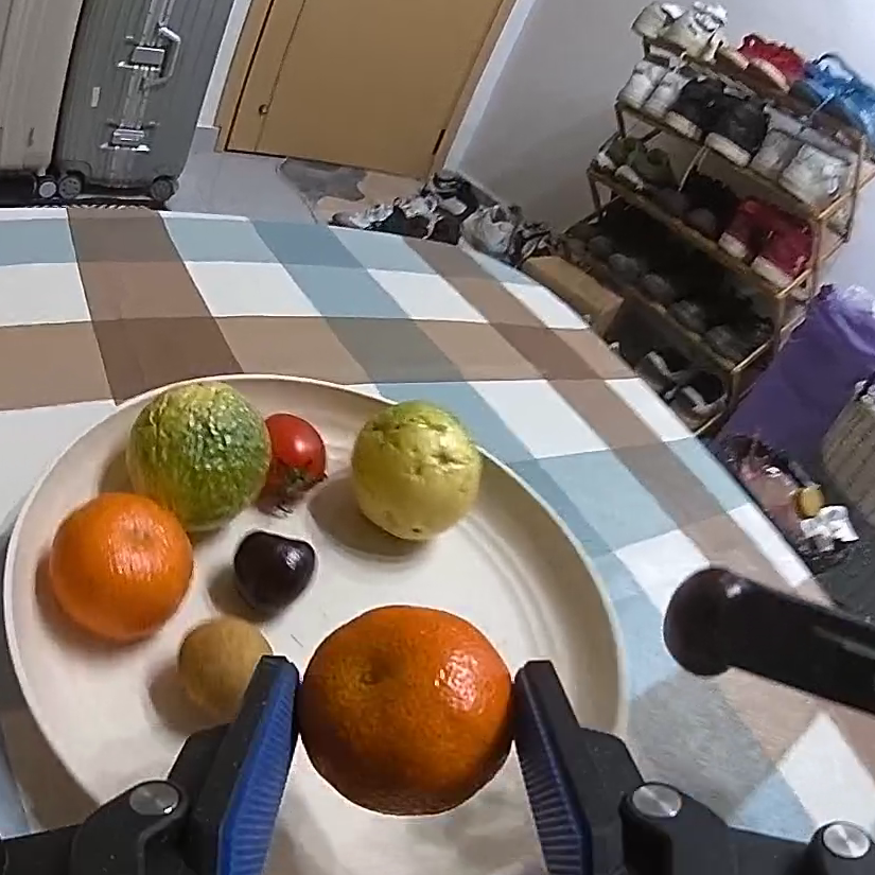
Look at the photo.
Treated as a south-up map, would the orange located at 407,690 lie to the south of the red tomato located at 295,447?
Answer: no
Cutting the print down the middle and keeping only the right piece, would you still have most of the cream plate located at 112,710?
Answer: no
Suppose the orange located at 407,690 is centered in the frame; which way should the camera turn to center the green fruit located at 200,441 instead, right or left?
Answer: left
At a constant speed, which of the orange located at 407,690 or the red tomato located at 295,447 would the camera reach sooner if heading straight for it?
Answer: the orange
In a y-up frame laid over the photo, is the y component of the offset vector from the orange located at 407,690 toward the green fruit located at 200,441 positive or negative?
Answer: positive
